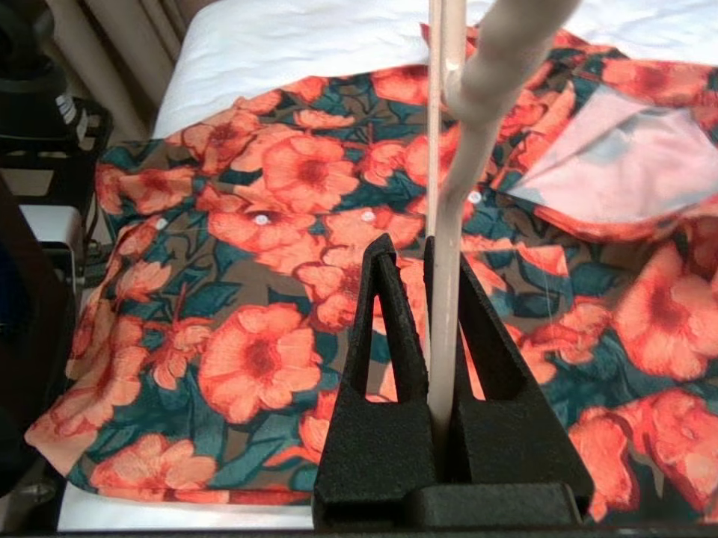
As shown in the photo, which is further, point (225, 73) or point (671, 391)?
point (225, 73)

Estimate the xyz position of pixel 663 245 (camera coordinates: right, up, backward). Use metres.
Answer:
(0.227, 0.018, -0.348)

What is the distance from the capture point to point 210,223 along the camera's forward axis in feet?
1.575

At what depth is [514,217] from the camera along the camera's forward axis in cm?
41.9

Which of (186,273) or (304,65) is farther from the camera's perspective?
(304,65)

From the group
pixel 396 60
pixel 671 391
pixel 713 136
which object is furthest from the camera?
pixel 396 60

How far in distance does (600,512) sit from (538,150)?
0.317 m

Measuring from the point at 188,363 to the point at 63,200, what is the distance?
318mm

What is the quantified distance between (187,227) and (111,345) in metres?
0.130

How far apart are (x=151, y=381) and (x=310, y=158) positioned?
26.4 cm

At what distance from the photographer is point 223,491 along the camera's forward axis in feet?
1.080

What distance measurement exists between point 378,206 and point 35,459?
1.200 feet

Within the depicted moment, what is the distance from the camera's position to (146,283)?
0.454 meters

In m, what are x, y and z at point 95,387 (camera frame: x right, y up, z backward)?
(-0.225, -0.101, -0.418)

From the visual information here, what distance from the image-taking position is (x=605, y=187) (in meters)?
0.419

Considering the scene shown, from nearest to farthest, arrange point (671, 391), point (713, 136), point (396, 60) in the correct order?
point (671, 391), point (713, 136), point (396, 60)

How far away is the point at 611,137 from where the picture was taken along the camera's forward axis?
0.445m

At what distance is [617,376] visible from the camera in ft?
1.041

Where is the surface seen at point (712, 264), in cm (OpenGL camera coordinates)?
(25.4, 0.3, -33.2)

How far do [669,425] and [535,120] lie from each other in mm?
320

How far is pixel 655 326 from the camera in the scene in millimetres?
332

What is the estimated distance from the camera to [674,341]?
0.327m
